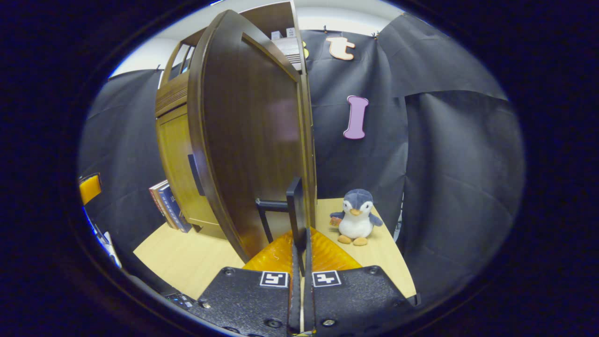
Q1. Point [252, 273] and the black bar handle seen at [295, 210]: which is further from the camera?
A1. The black bar handle seen at [295, 210].

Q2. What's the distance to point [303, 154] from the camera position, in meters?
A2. 0.329 m.

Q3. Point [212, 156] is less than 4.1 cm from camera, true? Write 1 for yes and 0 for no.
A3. 0

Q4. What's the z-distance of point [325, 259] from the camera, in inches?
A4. 3.3 in.

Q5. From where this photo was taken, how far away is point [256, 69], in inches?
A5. 4.8 in.

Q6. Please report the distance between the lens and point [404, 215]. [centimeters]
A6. 82.4 cm.

